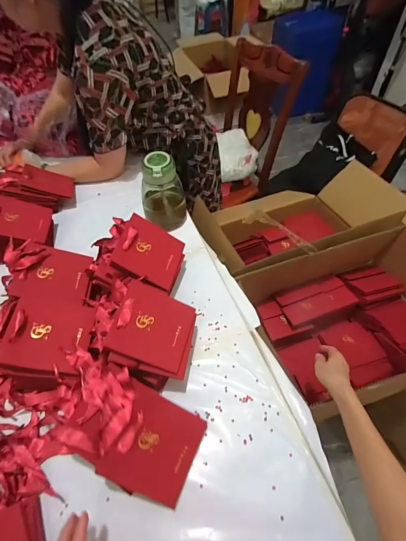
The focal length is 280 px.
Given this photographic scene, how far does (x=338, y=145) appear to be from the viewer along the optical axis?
1544 millimetres

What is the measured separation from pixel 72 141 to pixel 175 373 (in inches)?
36.61

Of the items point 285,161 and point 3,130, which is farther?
point 285,161

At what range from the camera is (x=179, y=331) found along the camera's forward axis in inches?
20.44

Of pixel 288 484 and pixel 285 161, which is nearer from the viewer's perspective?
pixel 288 484

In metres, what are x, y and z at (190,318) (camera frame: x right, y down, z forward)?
(-0.025, 0.103, 0.544)

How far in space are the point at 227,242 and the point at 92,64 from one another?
0.536 metres

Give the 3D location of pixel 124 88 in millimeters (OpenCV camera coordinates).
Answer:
(-209, -460, 813)

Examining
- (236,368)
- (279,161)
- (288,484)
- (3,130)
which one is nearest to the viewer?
(288,484)

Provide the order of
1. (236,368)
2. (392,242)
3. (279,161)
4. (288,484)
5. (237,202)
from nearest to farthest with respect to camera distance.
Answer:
1. (288,484)
2. (236,368)
3. (392,242)
4. (237,202)
5. (279,161)

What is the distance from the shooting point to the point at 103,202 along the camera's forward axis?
89.8 centimetres

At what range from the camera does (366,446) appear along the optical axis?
38.0cm

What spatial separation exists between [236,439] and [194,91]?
80.18 inches

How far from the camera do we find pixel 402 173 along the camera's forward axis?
2.351m

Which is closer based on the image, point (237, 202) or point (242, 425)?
point (242, 425)

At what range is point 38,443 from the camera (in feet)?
1.428

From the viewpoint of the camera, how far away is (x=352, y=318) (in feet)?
2.953

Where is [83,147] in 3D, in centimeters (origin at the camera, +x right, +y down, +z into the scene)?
(-42.2, -41.0, 104.1)

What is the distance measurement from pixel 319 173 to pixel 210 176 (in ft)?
1.886

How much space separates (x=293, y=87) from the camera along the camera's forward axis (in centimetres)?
134.2

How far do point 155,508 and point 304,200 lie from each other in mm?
1167

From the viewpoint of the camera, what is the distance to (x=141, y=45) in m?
0.840

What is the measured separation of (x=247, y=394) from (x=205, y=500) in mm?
191
